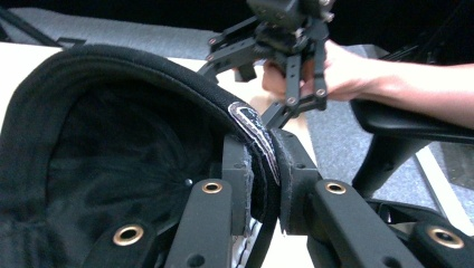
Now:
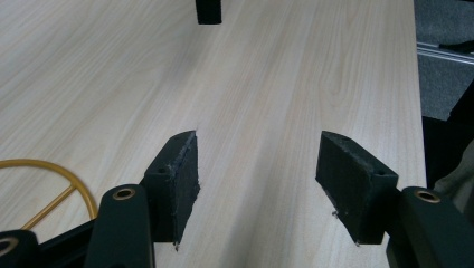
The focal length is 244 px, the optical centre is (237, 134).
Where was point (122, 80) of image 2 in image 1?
out of view
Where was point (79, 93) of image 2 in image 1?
out of view
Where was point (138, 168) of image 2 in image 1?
out of view
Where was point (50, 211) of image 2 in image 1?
out of view
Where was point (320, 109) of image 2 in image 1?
out of view
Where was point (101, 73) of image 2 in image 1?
out of view
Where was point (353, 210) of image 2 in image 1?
on the gripper
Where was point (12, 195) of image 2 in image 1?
out of view
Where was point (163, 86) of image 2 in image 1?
out of view
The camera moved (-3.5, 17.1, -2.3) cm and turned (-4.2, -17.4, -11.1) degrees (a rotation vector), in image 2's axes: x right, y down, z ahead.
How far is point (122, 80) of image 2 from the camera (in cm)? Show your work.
Same point in image 1: out of view, so can't triangulate
Depth ≈ 22.8 cm
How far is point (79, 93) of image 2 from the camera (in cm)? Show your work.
Same point in image 1: out of view, so can't triangulate
Depth ≈ 22.1 cm
